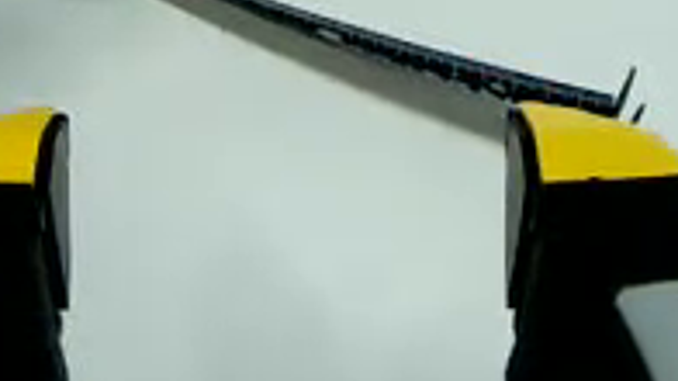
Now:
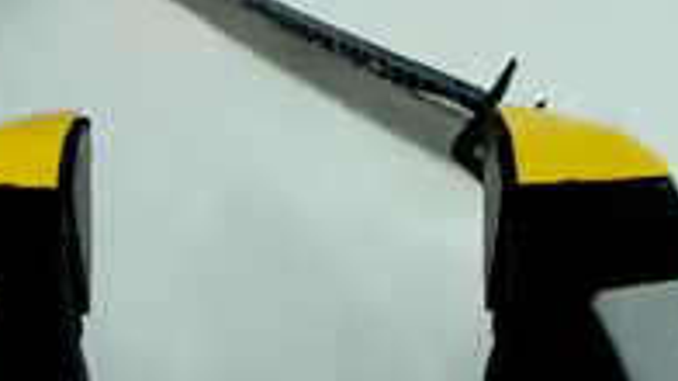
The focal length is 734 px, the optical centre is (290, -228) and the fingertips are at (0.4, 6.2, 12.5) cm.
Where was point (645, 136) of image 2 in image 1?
[669, 139]
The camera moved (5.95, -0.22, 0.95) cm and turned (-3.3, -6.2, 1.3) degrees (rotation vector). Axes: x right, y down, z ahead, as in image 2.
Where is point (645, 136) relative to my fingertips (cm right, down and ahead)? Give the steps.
Same point in image 1: (669, 139)
Lens distortion: too large to triangulate
Estimated depth: about 13.9 cm
Right of the camera: about 8.1 cm
Down from the camera: about 8.3 cm
Offset = (right, down, depth) - fingertips = (8.1, 8.3, 13.9) - (0.4, 6.2, 12.5) = (7.7, 2.1, 1.4) cm
If I closed now, would that point be between the fingertips? no
